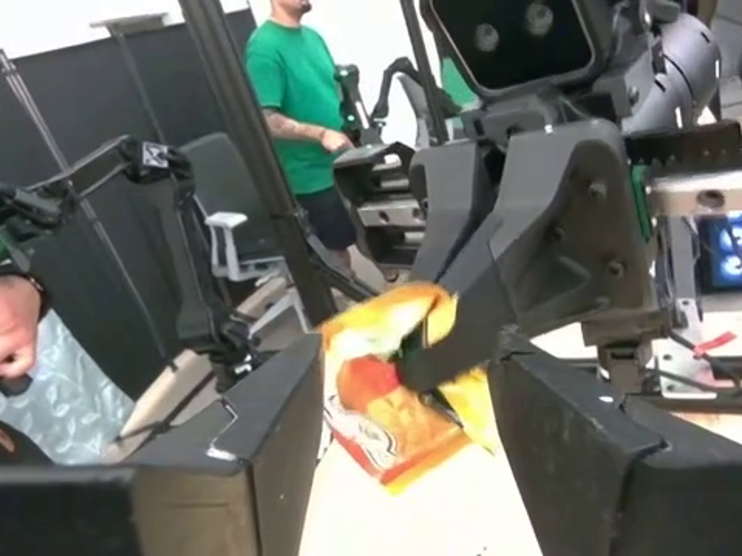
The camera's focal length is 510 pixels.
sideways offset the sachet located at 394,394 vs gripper left 0.4 centimeters
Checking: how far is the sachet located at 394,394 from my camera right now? 12.1 centimeters
